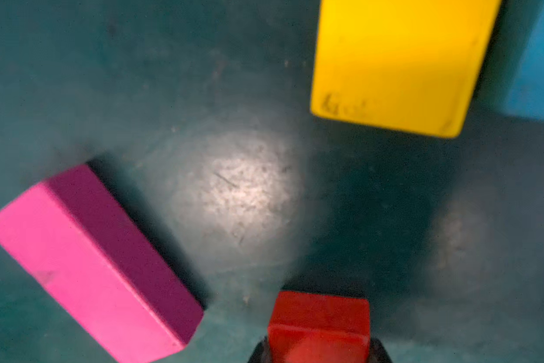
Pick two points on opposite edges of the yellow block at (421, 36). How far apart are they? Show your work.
True size ≈ 3.1 cm
Endpoints: (318, 26), (488, 44)
Apparent size = √((488 - 318)² + (44 - 26)²) = 171 px
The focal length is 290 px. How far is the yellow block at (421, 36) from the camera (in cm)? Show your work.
Distance = focal length × true size / apparent size = 290 × 3.1 / 171 = 5.3 cm
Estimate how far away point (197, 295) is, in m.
0.104
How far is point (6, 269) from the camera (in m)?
0.110
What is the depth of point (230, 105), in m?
0.076
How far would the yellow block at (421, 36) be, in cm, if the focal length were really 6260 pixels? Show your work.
Distance = focal length × true size / apparent size = 6260 × 3.1 / 171 = 113.5 cm
